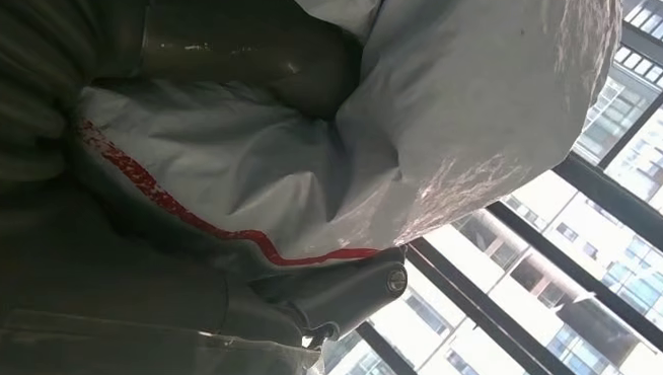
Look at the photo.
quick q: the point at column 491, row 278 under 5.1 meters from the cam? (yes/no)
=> Yes.
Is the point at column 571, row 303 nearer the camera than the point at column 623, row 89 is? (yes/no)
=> Yes.
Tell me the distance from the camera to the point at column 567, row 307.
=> 2.34 meters.
